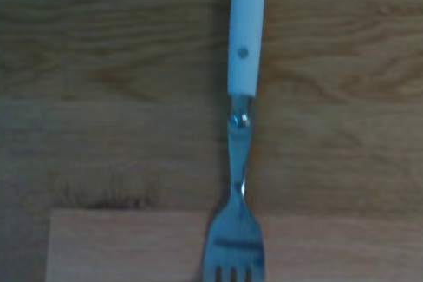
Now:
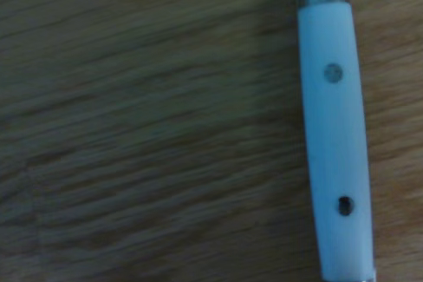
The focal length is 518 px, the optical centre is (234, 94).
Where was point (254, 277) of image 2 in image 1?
[178, 88]
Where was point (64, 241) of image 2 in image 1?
[81, 48]
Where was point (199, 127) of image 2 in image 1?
[167, 2]
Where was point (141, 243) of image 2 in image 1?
[121, 57]
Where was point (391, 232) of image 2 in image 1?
[258, 79]
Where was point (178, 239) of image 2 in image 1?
[141, 59]
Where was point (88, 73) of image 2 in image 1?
out of view
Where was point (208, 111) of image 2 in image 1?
out of view
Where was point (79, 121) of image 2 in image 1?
out of view
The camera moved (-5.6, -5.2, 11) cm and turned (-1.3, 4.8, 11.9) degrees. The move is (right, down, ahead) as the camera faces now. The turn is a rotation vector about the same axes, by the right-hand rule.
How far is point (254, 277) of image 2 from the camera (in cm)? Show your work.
In image 1: (178, 88)
Lens distortion: small
Without the rotation = (178, 88) rotated by (1.3, -4.8, -11.9) degrees = (133, 93)
Disparity in y = 93 − 277 = -184 px
Pixels from centre = 93 − 94 = -1 px
Depth = (focal length × move down − pixels from centre × move ahead) / disparity = (518 × (-5.2) − (-1) × 11) / (-184) = (-2693.6 − (-11)) / (-184) = -2682.6 / (-184) = 14.6 cm
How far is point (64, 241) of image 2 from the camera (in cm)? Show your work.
In image 1: (81, 48)
Lens distortion: small
Without the rotation = (81, 48) rotated by (1.3, -4.8, -11.9) degrees = (25, 73)
Disparity in y = 73 − 241 = -168 px
Pixels from centre = 73 − 94 = -21 px
Depth = (focal length × move down − pixels from centre × move ahead) / disparity = (518 × (-5.2) − (-21) × 11) / (-168) = (-2693.6 − (-231)) / (-168) = -2462.6 / (-168) = 14.7 cm
